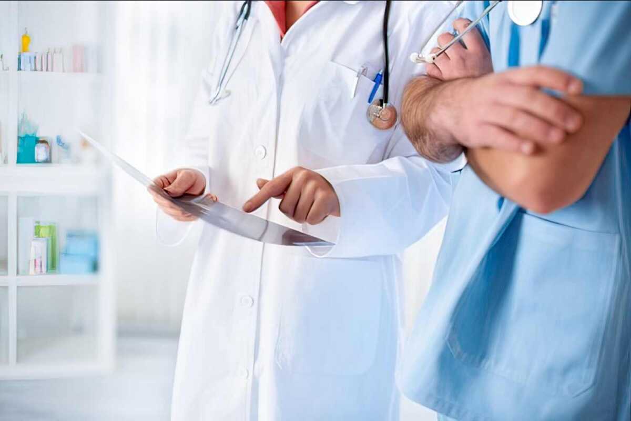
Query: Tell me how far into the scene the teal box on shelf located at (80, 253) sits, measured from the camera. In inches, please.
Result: 135.6 in or so.
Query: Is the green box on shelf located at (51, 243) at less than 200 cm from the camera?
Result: no
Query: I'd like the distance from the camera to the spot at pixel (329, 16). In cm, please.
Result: Estimated at 361.7 cm.
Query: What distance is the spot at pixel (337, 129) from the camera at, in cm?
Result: 349.3 cm, roughly.
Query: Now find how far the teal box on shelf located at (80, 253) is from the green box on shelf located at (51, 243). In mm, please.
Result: roughly 164 mm
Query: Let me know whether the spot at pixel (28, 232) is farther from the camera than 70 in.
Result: yes
